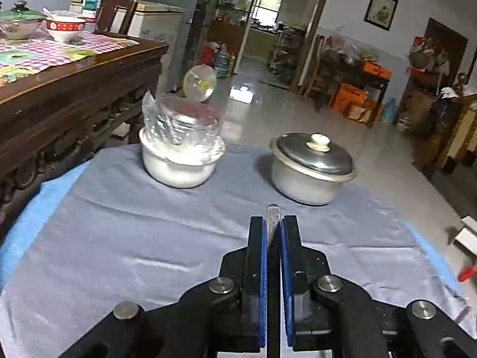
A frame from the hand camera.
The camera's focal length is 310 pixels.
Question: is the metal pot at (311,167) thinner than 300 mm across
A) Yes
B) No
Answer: A

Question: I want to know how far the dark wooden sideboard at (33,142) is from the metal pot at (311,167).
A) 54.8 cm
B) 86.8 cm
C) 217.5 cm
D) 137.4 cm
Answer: A

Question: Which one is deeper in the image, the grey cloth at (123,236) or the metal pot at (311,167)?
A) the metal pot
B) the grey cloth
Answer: A

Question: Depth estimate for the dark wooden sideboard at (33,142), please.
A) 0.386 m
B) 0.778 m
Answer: A

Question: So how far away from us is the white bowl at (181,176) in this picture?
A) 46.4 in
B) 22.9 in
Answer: B

